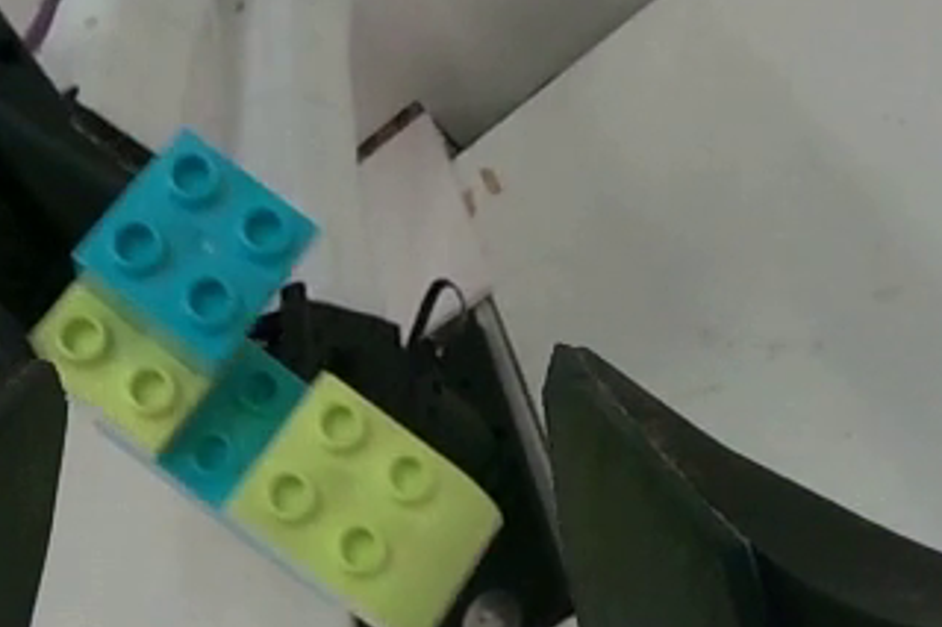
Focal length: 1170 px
Q: To close up the space between the gripper and the cyan-blue lego at column 198, row 245, which way should the gripper move sideways?
[A] left [B] right
A: A
Q: the spot where the cyan-blue lego at column 198, row 245 is: what camera-relative move (left/right, up/down, forward/back) gets the yellow-green lego at column 348, row 496 there?
[A] right 0.026m; up 0.046m; back 0.011m [B] left 0.026m; up 0.046m; back 0.011m [C] right 0.026m; down 0.046m; back 0.011m [D] left 0.026m; down 0.046m; back 0.011m
A: B
